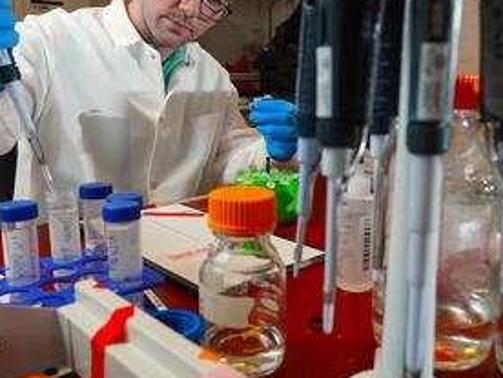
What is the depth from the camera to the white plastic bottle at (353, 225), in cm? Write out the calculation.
Edge pixels: (356, 163), (355, 292)
Physical size across the line of sight ≈ 14.9 cm
Size in pixels = sqrt((356 - 355)^2 + (292 - 163)^2) = 129 px
Focal length ≈ 500 px
Distance from the camera = focal length * physical size / size in pixels = 500 * 14.9 / 129 = 57.8 cm
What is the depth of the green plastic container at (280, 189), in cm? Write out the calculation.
Edge pixels: (235, 182), (297, 182)
Physical size across the line of sight ≈ 10.4 cm
Size in pixels = 297 - 235 = 62 px
Distance from the camera = focal length * physical size / size in pixels = 500 * 10.4 / 62 = 83.9 cm
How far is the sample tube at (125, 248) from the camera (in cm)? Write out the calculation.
Edge pixels: (123, 199), (126, 287)
Physical size across the line of sight ≈ 8.9 cm
Size in pixels = sqrt((126 - 123)^2 + (287 - 199)^2) = 88 px
Distance from the camera = focal length * physical size / size in pixels = 500 * 8.9 / 88 = 50.6 cm
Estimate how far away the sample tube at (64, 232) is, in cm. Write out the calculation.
Edge pixels: (60, 190), (66, 265)
Physical size across the line of sight ≈ 8.7 cm
Size in pixels = sqrt((66 - 60)^2 + (265 - 190)^2) = 75 px
Distance from the camera = focal length * physical size / size in pixels = 500 * 8.7 / 75 = 58.0 cm
